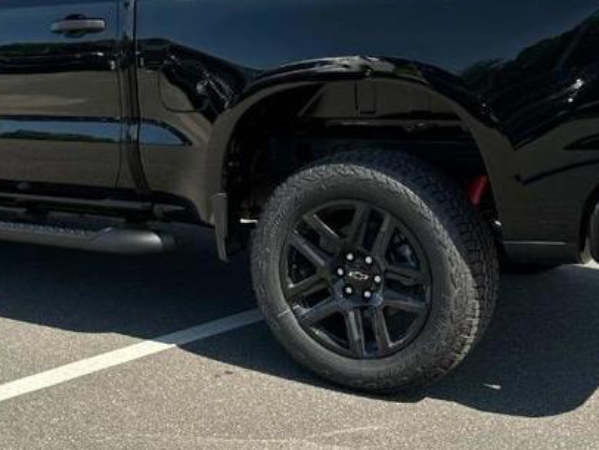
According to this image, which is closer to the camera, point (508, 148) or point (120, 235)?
point (508, 148)

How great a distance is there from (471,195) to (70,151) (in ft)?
5.33

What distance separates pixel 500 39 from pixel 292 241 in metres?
1.04

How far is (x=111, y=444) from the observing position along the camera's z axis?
3.39 meters

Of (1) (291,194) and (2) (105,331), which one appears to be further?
(2) (105,331)

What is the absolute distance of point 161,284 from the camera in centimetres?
531

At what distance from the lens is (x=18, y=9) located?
170 inches

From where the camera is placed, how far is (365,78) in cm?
361

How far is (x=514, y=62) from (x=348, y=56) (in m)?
0.55

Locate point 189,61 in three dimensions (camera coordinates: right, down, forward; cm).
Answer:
(-41, -61, 392)

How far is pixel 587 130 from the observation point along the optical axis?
336 centimetres

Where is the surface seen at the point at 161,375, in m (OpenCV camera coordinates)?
(-0.52, 0.57, 4.02)

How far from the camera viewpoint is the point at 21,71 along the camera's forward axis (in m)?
4.32

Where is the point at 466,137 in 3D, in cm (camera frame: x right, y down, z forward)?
(61, -32, 398)

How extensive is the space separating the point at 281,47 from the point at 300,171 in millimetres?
467

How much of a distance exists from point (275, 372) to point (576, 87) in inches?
61.2

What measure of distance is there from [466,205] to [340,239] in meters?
0.47

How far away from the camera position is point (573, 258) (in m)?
3.56

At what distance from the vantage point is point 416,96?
3.83 m

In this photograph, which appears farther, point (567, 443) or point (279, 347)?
point (279, 347)

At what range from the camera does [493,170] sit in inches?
139
